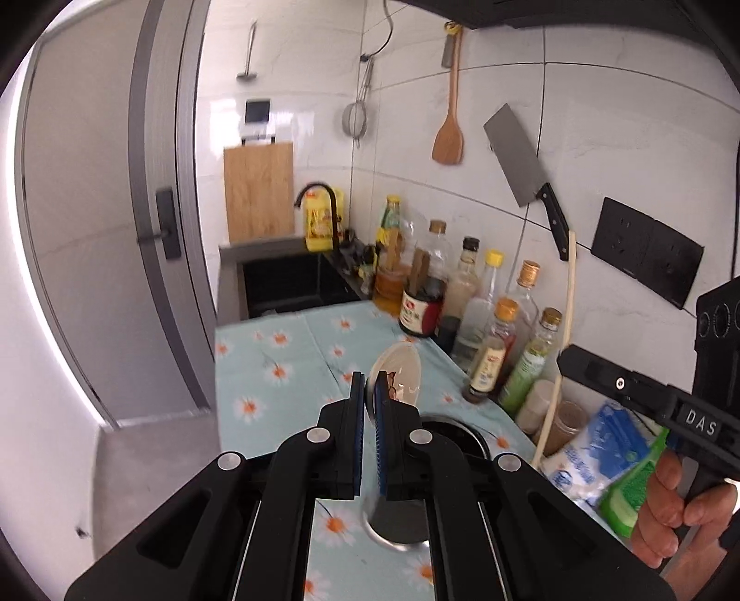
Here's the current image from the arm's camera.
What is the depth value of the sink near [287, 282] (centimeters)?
106.9

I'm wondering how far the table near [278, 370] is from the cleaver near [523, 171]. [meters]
0.572

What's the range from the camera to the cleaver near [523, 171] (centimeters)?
39.1

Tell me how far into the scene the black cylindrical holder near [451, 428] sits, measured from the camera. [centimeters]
25.8

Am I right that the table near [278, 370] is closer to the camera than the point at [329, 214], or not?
Yep.

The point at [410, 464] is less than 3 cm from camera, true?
Nope.

